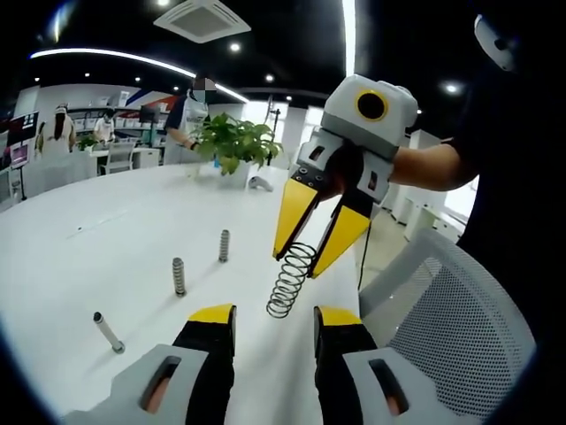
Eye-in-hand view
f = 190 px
In terms of distance from the camera, by what margin does the surface at (187, 235) exceed the surface at (378, 304)?
1. 96 millimeters 2. 551 millimeters 3. 308 millimeters 4. 172 millimeters
-> 1
From where this photo was taken, how far away is the surface at (154, 273)?
1. 358 millimeters 2. 231 millimeters 3. 149 millimeters 4. 96 millimeters
-> 2
I'm wondering how far the surface at (154, 273) is from the surface at (198, 284).
1. 17 millimeters 2. 36 millimeters 3. 76 millimeters 4. 8 millimeters
-> 3
What's the spatial distance between the surface at (378, 304) and the surface at (273, 64)?
1. 4461 millimeters 2. 46939 millimeters 3. 9776 millimeters 4. 21421 millimeters
-> 1
Depth of the surface at (273, 64) from the viewer?
1. 3023 millimeters 2. 1490 millimeters
-> 1
How far from the camera would you say the surface at (204, 173) is?
1. 1716 millimeters 2. 2899 millimeters 3. 1016 millimeters
-> 3
Less than 300 millimeters between the lens and the surface at (198, 284)?
1. No 2. Yes
-> 2
